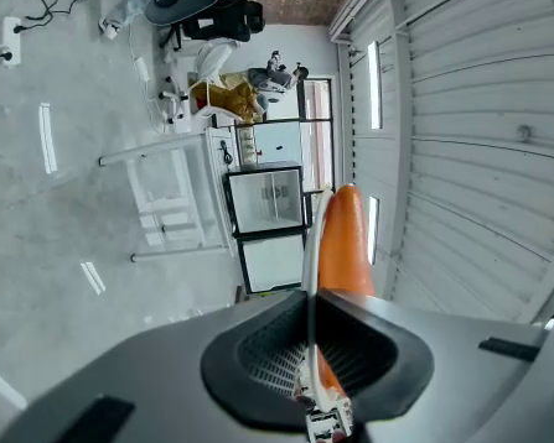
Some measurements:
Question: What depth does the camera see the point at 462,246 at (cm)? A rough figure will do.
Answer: 139 cm

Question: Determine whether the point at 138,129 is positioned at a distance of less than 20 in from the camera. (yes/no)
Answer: no

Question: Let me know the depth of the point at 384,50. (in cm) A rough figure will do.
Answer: 174 cm

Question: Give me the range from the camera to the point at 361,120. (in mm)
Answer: 3004 mm

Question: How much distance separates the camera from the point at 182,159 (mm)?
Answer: 1030 mm

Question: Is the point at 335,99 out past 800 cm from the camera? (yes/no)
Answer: no

